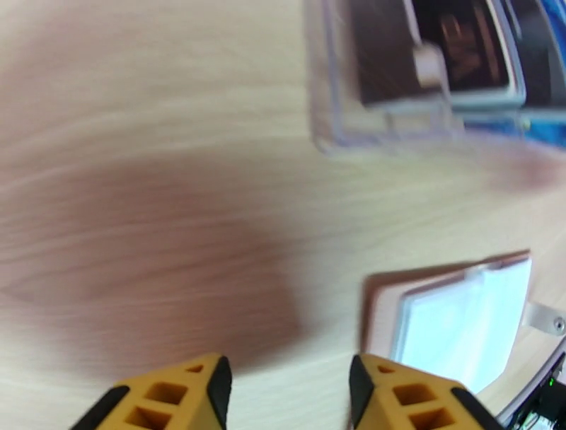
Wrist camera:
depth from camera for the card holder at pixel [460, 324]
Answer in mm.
130 mm.
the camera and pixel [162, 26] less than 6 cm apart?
No.
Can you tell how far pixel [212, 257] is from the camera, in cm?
9.5 cm.
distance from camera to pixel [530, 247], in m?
0.161 m.
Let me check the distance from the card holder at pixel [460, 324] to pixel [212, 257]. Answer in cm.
13.0 cm.
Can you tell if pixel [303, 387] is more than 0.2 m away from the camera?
No.
